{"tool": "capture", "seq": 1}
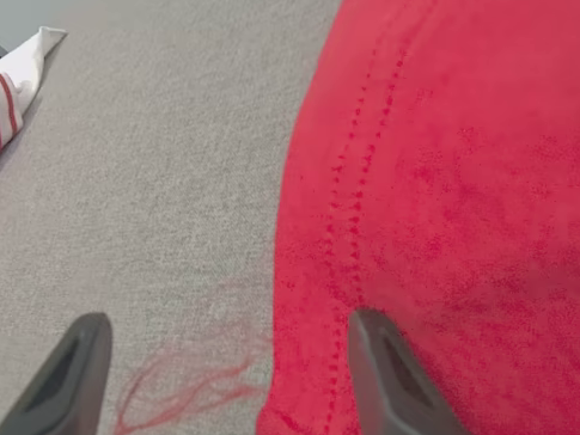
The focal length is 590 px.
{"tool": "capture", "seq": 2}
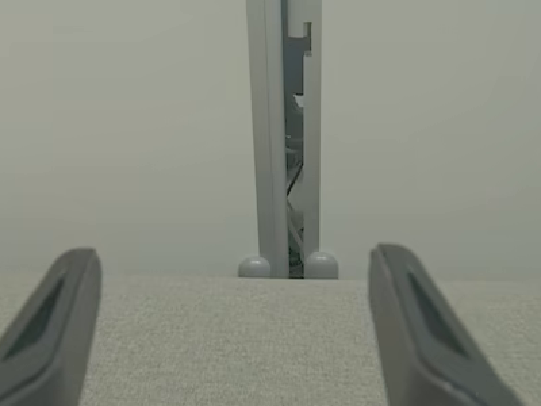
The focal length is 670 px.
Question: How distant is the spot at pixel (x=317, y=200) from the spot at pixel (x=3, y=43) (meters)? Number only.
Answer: 0.370

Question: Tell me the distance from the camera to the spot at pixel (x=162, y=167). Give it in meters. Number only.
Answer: 0.713

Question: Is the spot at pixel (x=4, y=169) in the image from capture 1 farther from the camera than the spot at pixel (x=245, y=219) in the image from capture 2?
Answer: no

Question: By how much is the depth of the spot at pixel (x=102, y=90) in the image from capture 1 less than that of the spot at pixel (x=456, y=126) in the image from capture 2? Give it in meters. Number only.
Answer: 0.377

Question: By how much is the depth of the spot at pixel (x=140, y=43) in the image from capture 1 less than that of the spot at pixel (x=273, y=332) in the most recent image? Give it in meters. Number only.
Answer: 0.074

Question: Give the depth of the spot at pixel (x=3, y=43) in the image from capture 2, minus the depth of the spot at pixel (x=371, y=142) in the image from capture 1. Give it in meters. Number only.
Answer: 0.564

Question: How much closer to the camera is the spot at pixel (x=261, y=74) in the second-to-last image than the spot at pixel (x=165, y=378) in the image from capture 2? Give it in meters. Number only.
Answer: 0.126

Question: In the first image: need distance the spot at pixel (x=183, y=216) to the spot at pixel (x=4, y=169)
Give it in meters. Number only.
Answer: 0.195

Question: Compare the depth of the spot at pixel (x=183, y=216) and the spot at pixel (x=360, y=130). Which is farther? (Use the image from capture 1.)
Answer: spot at pixel (x=183, y=216)

